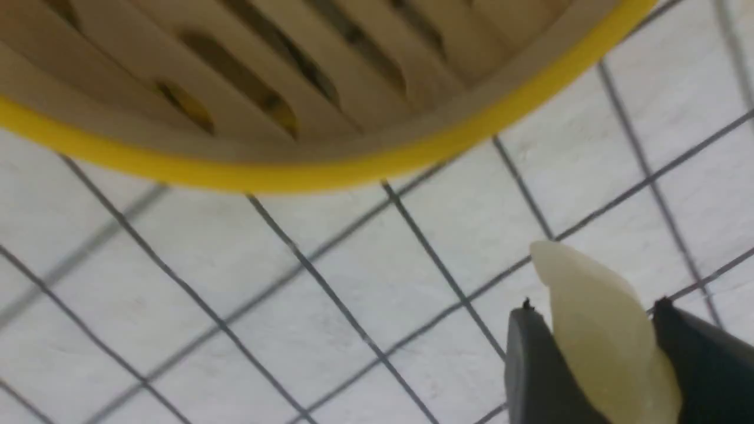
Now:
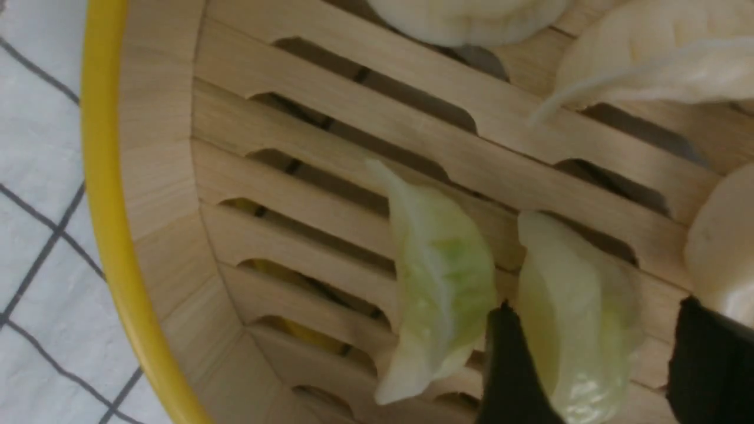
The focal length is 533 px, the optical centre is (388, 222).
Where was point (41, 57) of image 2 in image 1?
out of view
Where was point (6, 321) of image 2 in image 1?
out of view
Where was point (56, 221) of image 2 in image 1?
out of view
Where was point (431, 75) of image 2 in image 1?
out of view
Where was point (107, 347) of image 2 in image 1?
out of view
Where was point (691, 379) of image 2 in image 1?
on the gripper
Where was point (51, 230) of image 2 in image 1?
out of view
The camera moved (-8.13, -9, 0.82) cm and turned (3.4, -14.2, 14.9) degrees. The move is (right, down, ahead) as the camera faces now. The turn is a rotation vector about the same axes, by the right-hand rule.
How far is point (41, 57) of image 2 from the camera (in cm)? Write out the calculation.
Match in image 1: out of view, so can't triangulate
Depth ≈ 16.0 cm
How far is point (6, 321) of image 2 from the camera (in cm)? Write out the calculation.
Match in image 1: out of view, so can't triangulate
Depth ≈ 18.6 cm
